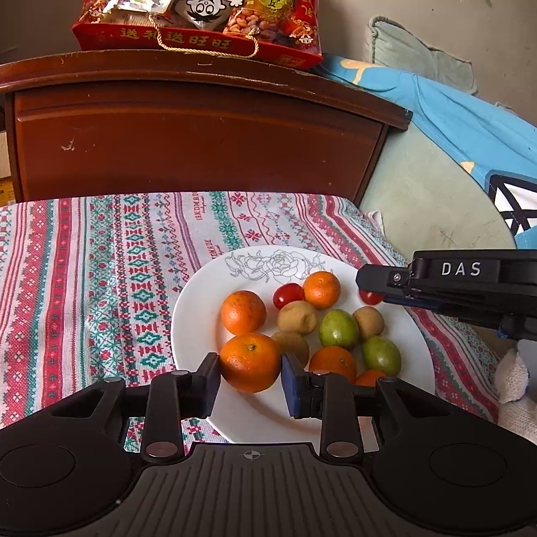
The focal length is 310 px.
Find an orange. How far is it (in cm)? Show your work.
Position in the image: (251, 357)
Edge pixels: (247, 334), (253, 392)
Apparent size = sqrt((253 - 247)^2 + (392 - 334)^2) = 58 px
Real size ≈ 2.8 cm
Distance = focal length * real size / apparent size = 310 * 2.8 / 58 = 15.0 cm
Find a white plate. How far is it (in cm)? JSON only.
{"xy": [244, 418], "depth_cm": 16.2}
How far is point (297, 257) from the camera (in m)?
0.283
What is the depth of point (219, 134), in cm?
29.3
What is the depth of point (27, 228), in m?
0.237
